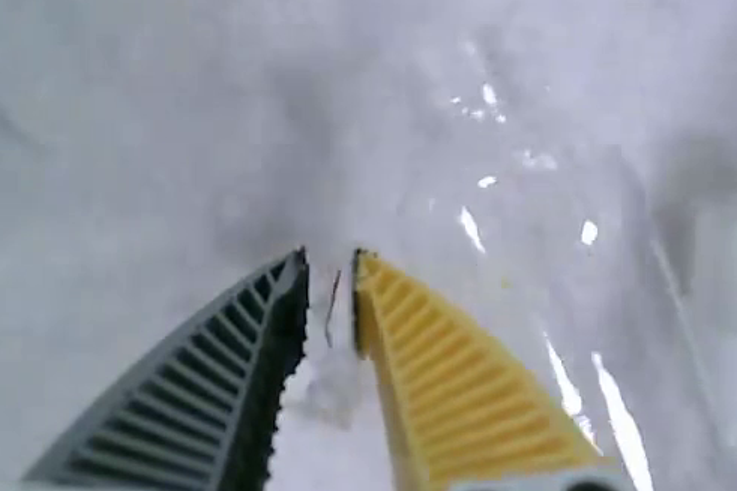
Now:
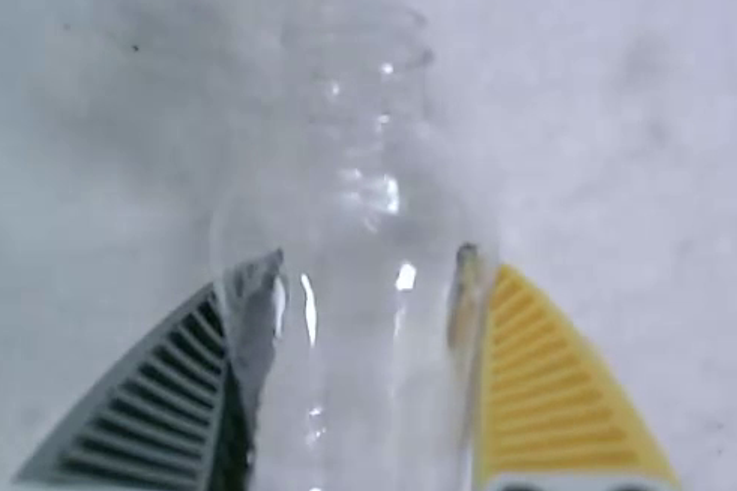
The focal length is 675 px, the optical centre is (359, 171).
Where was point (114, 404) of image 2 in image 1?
on the gripper
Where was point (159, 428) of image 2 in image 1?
on the gripper
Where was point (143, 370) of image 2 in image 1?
on the gripper
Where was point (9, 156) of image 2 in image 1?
out of view
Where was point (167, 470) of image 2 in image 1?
on the gripper
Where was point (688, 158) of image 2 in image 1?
out of view
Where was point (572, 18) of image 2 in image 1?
out of view
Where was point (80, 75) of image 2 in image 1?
out of view
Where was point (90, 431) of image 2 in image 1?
on the gripper
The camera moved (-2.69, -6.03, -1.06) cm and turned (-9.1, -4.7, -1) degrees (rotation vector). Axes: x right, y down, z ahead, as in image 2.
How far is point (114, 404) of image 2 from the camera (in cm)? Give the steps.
Match in image 1: it moves with the camera, so can't triangulate
Depth by eye: about 10.4 cm
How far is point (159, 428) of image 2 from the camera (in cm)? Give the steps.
Match in image 1: it moves with the camera, so can't triangulate
Depth by eye: about 10.1 cm
